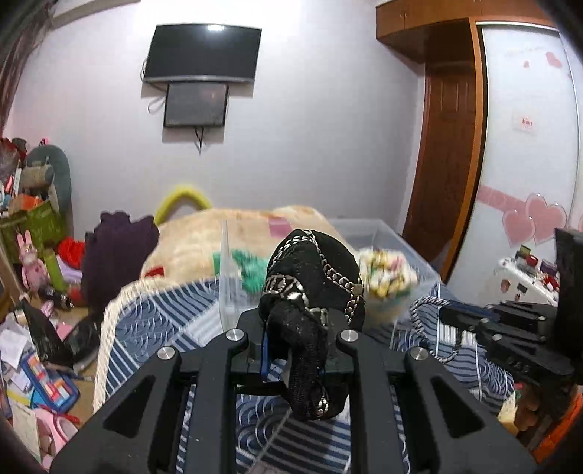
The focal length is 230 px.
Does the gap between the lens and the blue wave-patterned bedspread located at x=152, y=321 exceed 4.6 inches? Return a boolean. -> true
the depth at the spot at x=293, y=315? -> about 3.3 inches
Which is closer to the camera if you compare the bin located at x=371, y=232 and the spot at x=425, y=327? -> the spot at x=425, y=327
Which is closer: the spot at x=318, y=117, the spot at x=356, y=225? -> the spot at x=356, y=225
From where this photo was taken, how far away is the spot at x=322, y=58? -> about 52.5 inches
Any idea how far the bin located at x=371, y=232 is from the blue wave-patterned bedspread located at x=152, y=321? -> about 13.7 inches
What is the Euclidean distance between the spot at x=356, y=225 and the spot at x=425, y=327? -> about 7.5 inches
